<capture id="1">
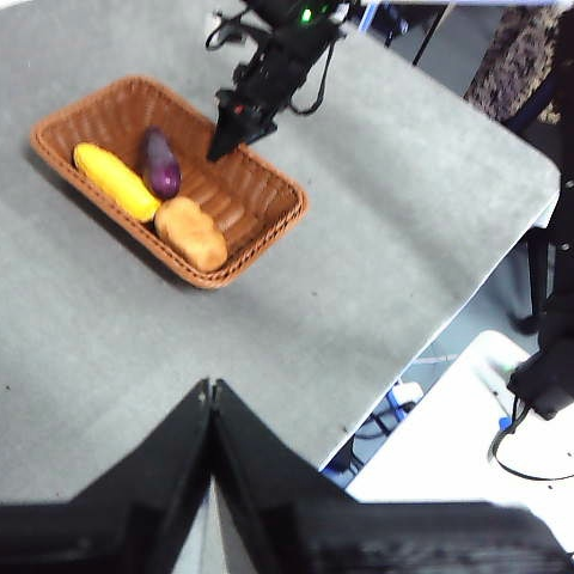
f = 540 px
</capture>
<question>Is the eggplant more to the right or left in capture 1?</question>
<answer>Left</answer>
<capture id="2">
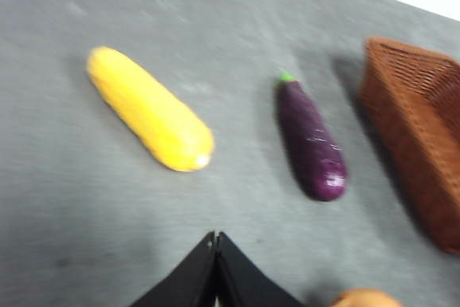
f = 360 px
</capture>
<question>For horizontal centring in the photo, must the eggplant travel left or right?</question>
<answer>Left</answer>
